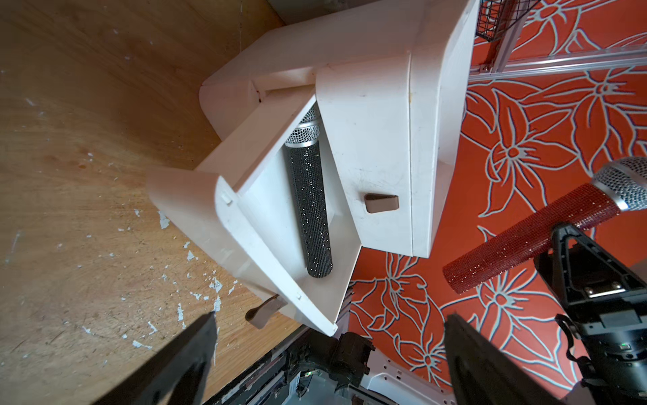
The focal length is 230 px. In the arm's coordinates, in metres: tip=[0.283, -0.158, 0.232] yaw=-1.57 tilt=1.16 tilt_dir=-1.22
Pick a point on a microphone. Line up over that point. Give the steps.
Microphone: pixel (302, 144)
Where the gripper would land: (88, 244)
Gap right in the image: about 0.129 m
Gap up in the image: about 0.079 m
Image right, in the arm's axes = (cos(yaw), sin(yaw)) = (cos(-1.57), sin(-1.57)) = (0.001, -1.000)
Image up, in the arm's axes = (-sin(yaw), cos(yaw)) = (1.000, 0.001)
Move = gap right * image right + gap up * image up = 0.129 * (0.001, -1.000) + 0.079 * (1.000, 0.001) = (0.079, -0.129) m
Goal = tip + move = (0.283, -0.158) + (0.079, -0.129) = (0.362, -0.287) m
Length of the move = sqrt(0.079^2 + (-0.129)^2) = 0.151 m
Lined up before the move (within 0.02 m)? 0.151 >= 0.02, so no
